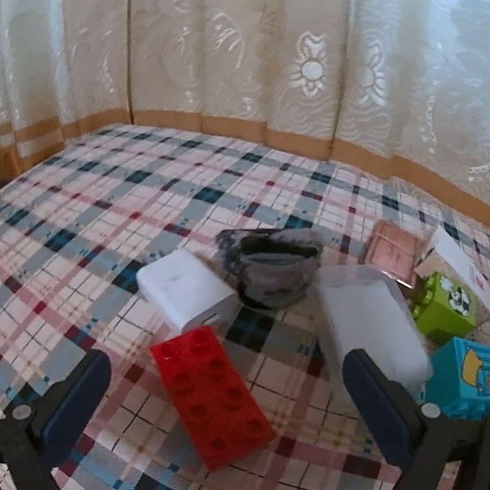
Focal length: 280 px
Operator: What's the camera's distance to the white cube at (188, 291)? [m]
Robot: 0.144
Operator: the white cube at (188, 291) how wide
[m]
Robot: 0.050
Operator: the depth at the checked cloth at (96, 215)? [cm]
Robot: 22.0
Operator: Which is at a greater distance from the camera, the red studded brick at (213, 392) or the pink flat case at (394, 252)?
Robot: pink flat case
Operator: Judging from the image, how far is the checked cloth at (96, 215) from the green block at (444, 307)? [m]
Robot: 0.270
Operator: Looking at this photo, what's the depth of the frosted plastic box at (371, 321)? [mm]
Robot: 133
